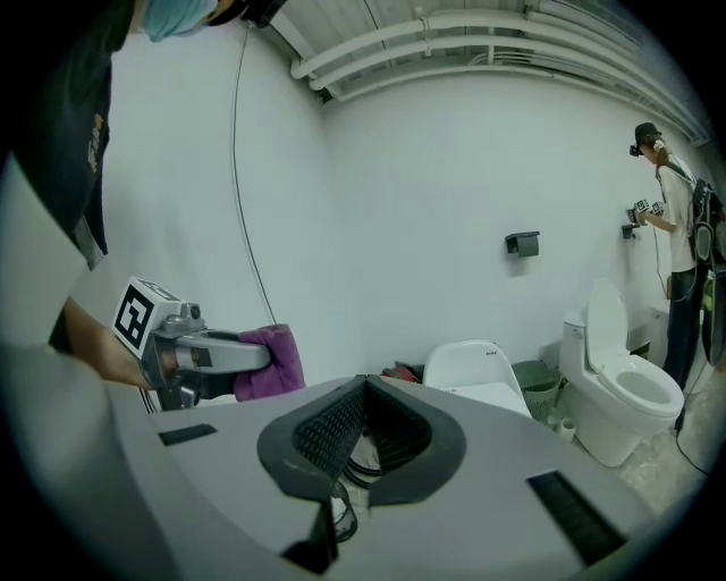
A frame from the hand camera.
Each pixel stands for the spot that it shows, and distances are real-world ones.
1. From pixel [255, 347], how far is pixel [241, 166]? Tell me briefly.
Somewhere around 72.9cm.
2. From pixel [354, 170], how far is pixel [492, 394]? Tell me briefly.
Somewhere around 151.9cm.
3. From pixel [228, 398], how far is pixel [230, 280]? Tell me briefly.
Somewhere around 36.4cm.
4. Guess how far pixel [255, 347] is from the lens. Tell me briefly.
I'd estimate 16.0cm.
